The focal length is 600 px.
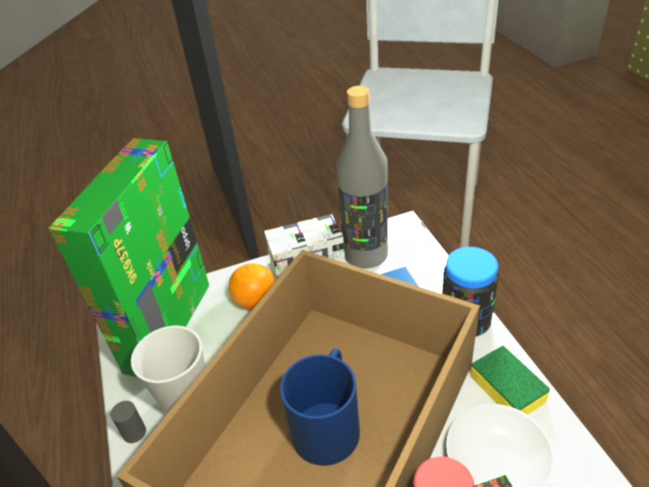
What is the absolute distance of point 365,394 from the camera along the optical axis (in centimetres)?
80.6

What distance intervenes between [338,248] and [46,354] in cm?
131.5

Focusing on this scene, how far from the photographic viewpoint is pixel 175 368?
0.821 metres

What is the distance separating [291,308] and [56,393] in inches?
47.55

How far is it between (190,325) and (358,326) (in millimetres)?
260

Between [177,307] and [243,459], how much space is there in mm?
254

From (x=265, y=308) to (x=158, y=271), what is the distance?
162 millimetres

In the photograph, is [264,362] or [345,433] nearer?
[345,433]

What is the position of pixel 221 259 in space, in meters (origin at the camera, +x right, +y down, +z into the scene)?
(-0.368, 0.056, 2.134)

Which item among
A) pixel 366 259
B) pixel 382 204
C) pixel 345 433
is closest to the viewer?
pixel 345 433

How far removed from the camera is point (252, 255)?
2.104 m

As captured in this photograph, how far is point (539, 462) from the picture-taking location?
0.705m

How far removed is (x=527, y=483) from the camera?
2.270 ft

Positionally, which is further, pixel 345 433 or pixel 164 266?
pixel 164 266

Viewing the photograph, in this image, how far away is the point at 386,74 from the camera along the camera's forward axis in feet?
6.876

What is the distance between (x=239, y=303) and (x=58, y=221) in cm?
30.8

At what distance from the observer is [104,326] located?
0.794 m

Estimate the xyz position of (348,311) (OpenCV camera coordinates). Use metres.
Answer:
(0.035, 0.100, 0.884)

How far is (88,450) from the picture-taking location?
5.272ft

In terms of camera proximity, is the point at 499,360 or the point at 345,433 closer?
the point at 345,433

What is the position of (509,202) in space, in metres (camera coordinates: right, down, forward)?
(0.689, -0.153, 2.240)

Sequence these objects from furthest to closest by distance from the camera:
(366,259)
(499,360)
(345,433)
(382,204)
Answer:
(366,259) → (382,204) → (499,360) → (345,433)

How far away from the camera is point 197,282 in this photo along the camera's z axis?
0.944 meters
